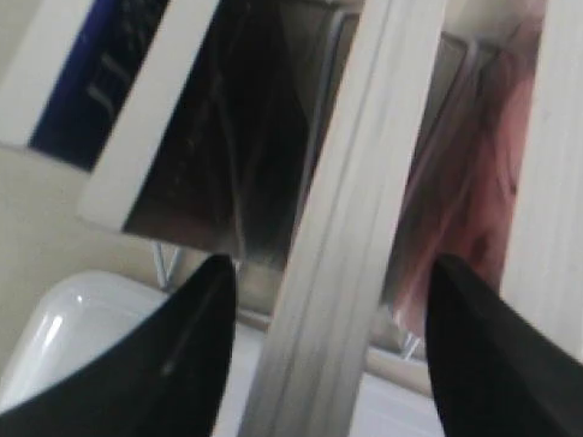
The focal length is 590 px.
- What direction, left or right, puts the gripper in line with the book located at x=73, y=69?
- My answer: left.
